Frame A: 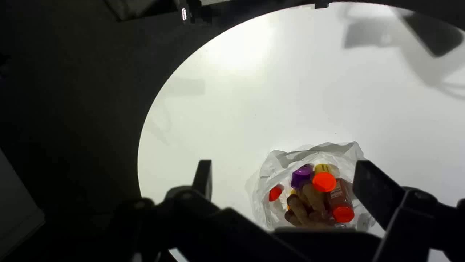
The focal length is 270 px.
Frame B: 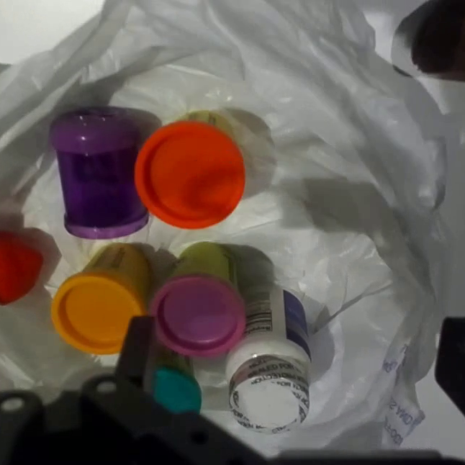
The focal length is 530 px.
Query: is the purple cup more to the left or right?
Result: left
